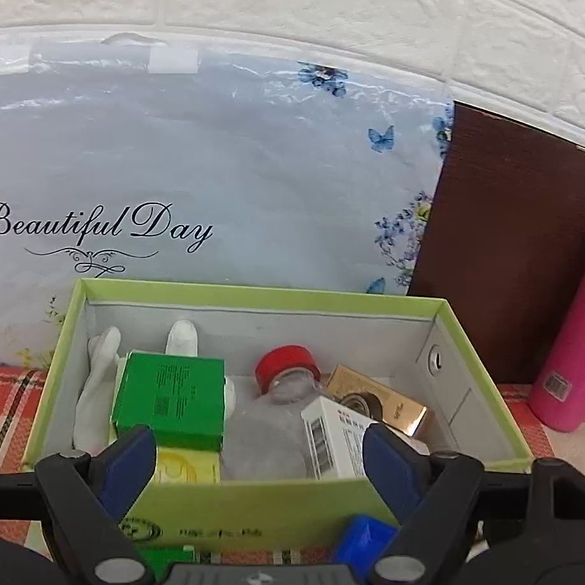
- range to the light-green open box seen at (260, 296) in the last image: 0.34m
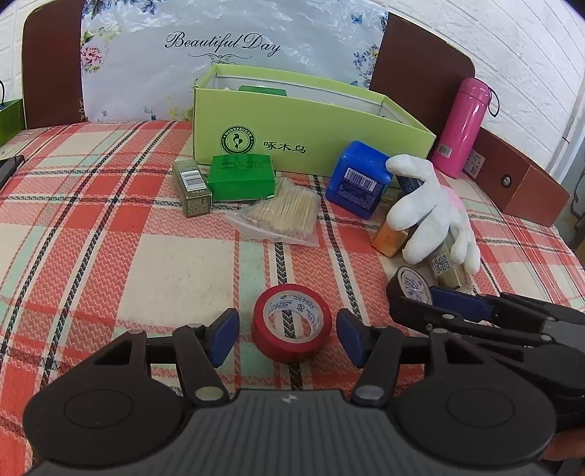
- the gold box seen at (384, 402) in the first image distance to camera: 0.33m
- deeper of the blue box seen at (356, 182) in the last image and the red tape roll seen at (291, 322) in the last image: The blue box
